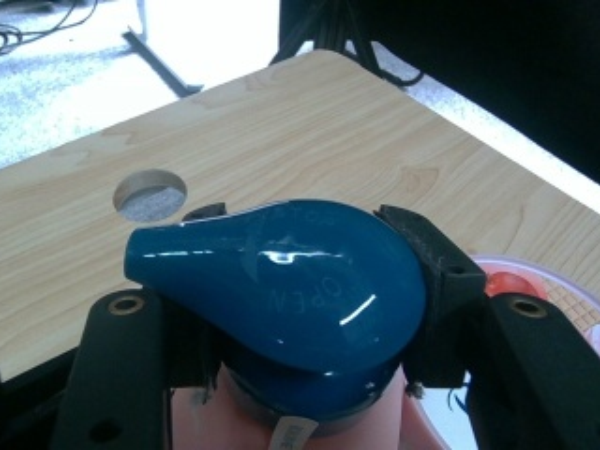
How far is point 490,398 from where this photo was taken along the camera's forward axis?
70 millimetres

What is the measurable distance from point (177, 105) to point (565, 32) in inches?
38.29

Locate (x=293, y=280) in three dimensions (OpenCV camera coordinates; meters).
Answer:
(-0.001, 0.009, 0.069)

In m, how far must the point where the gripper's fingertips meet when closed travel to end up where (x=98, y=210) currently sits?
0.199

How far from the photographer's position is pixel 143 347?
6.0 centimetres

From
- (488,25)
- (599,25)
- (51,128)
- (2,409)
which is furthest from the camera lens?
(51,128)

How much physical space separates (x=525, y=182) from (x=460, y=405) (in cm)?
24.0

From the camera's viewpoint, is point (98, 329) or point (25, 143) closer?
point (98, 329)

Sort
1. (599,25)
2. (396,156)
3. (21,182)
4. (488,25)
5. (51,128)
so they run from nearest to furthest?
(21,182) → (396,156) → (599,25) → (488,25) → (51,128)

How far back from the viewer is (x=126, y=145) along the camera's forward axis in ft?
0.992

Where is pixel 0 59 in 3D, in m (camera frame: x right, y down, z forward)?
(-1.069, -0.595, 1.358)

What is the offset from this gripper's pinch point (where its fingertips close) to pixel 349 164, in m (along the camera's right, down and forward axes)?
(0.038, -0.054, 0.202)

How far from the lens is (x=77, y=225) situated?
25.0 centimetres

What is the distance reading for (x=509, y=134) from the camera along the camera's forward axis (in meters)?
1.301

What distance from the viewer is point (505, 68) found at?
108.0 cm

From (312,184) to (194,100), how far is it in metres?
0.137

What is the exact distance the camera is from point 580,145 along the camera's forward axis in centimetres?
103.2

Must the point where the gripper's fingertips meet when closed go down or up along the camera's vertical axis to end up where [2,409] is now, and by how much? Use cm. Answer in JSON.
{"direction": "down", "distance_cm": 1.9}

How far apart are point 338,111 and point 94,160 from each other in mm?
203

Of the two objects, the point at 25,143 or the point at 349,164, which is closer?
the point at 349,164

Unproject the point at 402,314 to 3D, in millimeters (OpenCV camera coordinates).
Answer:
(17, 15, 72)

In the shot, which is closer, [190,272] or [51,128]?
[190,272]

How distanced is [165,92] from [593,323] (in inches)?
54.29

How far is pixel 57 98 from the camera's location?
125.3 centimetres

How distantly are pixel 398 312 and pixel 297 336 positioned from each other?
1.8 cm

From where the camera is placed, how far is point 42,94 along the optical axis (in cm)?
125.9

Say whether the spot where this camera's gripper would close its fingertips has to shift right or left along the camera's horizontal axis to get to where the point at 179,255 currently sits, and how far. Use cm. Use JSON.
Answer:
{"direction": "left", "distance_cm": 2.1}
